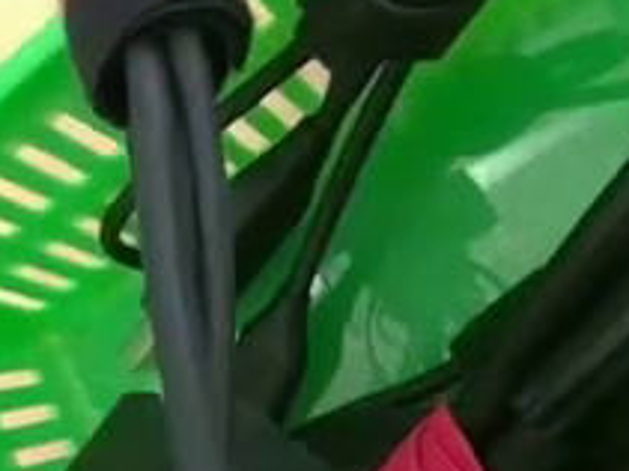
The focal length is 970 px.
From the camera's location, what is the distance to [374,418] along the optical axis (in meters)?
0.14

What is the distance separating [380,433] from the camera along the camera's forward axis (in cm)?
13.9

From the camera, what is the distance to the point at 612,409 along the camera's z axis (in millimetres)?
113

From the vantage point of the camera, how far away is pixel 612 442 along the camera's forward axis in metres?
0.11

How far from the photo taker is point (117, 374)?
0.550 feet

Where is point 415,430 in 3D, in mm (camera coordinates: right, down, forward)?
(12, 24, 126)

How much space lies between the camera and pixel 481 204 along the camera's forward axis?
15.5cm

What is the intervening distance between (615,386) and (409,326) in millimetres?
47

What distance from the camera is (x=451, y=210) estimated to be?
0.16 metres

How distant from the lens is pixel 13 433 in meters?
0.15

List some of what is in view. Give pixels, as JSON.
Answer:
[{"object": "black cable", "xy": [165, 236]}]

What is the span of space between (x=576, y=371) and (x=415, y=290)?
46 mm

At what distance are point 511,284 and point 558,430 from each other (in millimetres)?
41

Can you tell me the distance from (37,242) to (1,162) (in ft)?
0.08

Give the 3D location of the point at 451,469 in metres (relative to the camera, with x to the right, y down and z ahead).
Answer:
(0.015, 0.027, 0.118)
